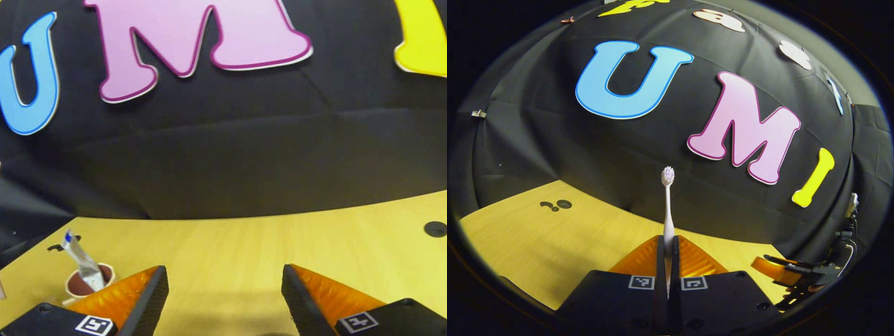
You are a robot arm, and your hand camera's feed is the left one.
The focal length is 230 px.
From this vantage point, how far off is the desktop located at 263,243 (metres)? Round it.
Approximately 0.39 m.
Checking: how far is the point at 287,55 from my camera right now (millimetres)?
Approximately 291 mm.
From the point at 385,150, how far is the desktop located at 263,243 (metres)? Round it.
Approximately 0.30 m.
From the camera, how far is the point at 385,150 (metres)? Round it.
Approximately 0.34 m.
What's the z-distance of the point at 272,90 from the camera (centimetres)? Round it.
Approximately 32 cm.
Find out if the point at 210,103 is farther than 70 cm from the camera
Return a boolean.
False
